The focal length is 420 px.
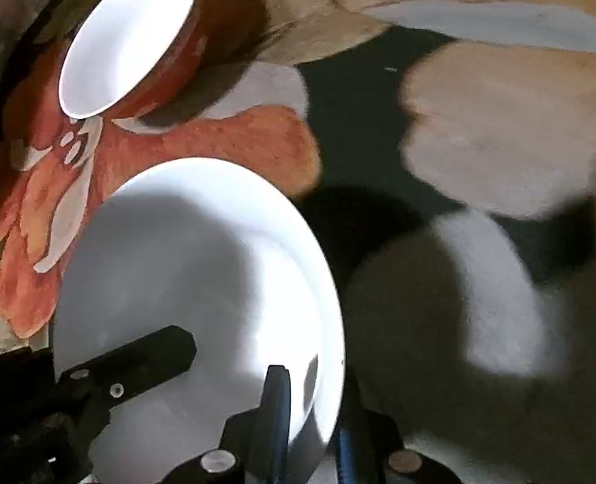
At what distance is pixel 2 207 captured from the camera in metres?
0.329

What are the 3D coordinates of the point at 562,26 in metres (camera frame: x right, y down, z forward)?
(0.118, -0.101, 0.145)

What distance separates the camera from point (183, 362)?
150 mm

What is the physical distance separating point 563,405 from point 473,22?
0.167 metres

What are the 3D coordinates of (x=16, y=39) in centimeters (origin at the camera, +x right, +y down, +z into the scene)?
(-35.2, -26.3, 39.6)

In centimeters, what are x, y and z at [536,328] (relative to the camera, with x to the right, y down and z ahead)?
(8.6, 3.0, 13.2)

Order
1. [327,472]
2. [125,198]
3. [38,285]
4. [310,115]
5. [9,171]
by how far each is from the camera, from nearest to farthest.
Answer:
[125,198] → [327,472] → [310,115] → [38,285] → [9,171]

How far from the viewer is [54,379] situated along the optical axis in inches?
5.57

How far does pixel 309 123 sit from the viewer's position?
0.191 m

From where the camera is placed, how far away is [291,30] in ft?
0.686

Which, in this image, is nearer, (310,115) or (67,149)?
(310,115)

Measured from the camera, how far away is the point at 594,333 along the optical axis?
0.122 m

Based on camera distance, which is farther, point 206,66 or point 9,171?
point 9,171

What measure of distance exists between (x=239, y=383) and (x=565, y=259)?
13.0 centimetres

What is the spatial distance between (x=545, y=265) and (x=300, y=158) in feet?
0.375

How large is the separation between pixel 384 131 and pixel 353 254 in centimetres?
5.5

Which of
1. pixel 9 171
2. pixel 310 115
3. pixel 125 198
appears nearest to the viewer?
pixel 125 198

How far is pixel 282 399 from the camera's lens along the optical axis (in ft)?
0.326

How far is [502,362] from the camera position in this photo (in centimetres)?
13.5

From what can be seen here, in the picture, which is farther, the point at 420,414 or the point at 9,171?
the point at 9,171

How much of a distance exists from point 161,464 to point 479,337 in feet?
0.411

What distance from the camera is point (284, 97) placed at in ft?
0.658

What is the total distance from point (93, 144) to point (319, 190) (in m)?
0.183
